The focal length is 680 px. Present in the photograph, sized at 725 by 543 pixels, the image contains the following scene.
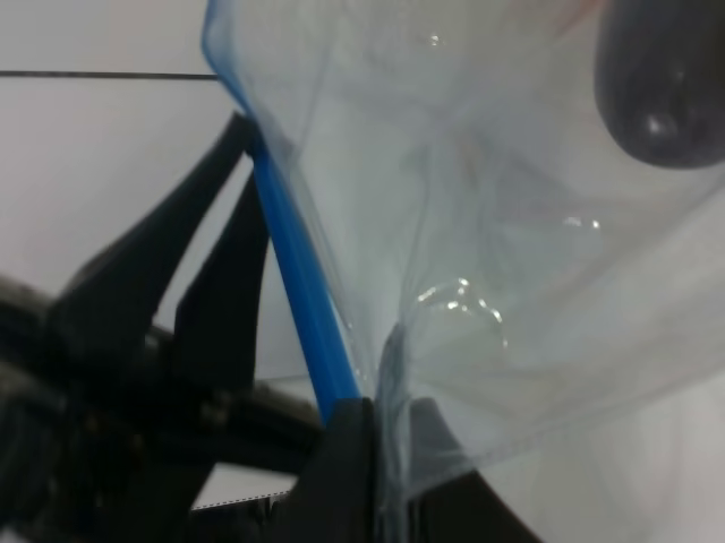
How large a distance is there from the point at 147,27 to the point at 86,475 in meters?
0.635

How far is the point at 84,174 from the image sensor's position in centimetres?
72.4

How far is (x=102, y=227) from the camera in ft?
2.524

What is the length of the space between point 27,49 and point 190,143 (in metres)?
0.176

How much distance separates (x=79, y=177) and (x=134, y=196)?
0.059m

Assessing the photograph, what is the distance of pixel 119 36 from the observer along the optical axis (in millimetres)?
649

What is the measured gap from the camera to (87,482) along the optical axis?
0.096m

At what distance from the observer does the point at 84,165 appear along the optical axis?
28.26 inches

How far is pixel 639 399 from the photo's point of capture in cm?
31.3

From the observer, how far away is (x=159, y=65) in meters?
0.677

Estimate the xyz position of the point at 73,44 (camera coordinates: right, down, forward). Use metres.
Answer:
(-0.267, -0.215, 0.641)

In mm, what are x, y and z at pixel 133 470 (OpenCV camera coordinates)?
(-37, 31, 111)

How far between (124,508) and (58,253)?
726 mm

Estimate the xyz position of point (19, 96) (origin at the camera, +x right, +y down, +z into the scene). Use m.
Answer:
(-0.323, -0.170, 0.654)

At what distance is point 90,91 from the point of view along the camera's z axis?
673 millimetres

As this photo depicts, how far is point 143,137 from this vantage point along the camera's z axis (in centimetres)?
72.0
